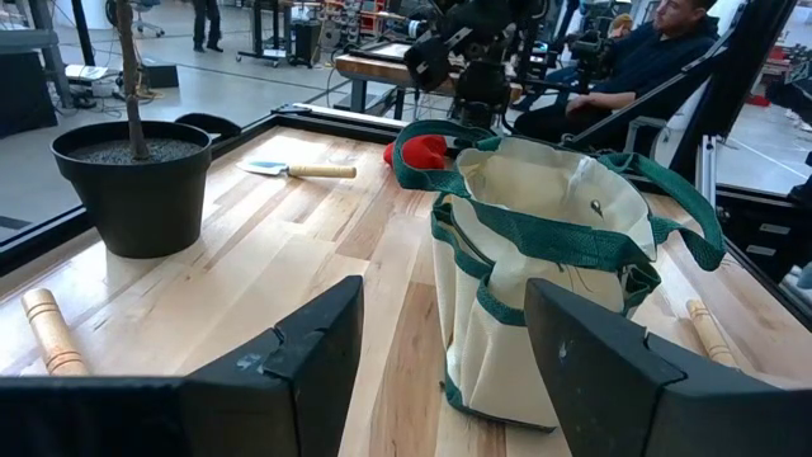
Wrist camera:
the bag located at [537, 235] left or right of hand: Right
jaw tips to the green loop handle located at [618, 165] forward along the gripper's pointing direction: 9.2 inches
